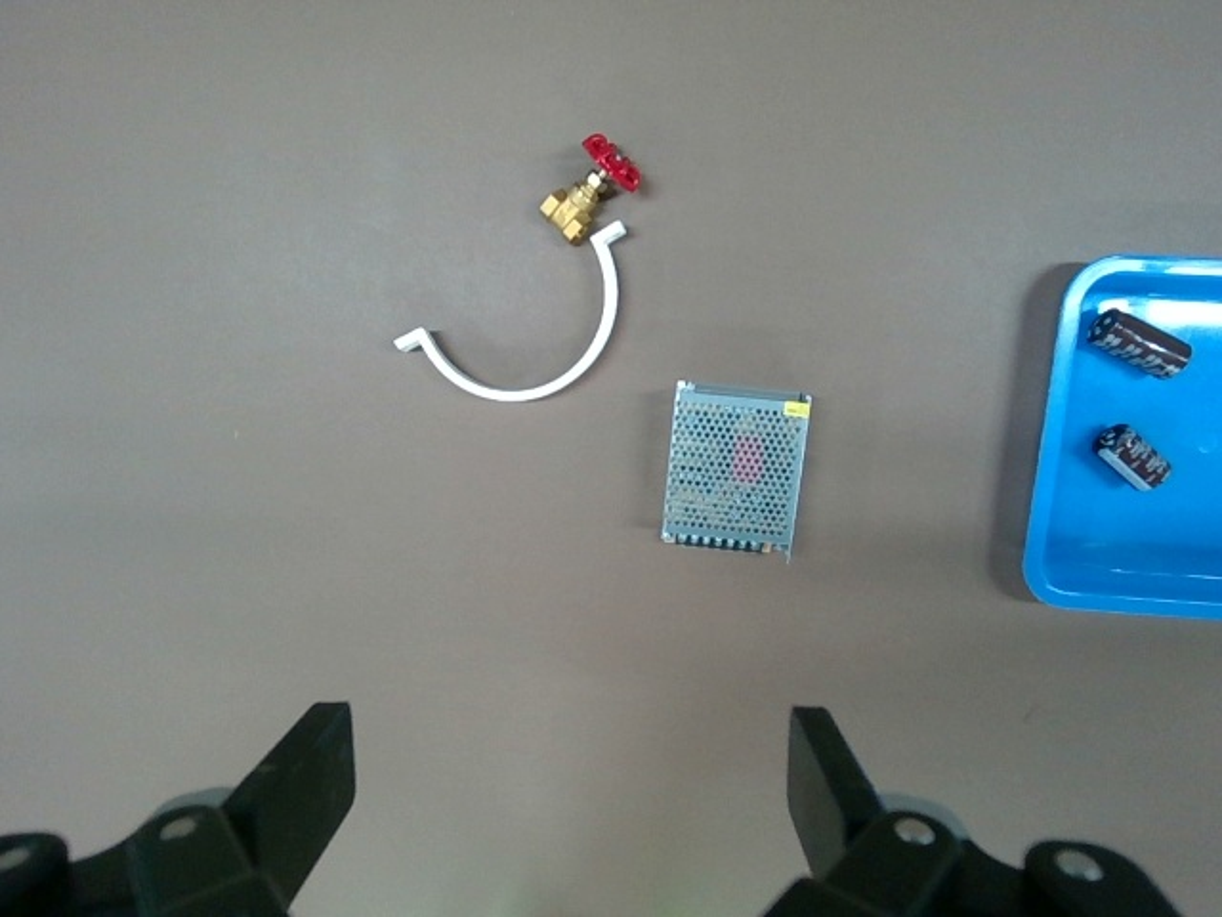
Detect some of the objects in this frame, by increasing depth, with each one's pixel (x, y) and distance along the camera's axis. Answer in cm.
1. black cylindrical capacitor: [1127, 337]; 52.1 cm
2. black cylindrical capacitor: [1121, 447]; 54.9 cm
3. brass valve: [571, 211]; 54.9 cm
4. white curved handle: [421, 339]; 57.2 cm
5. blue plastic tray: [1093, 541]; 58.4 cm

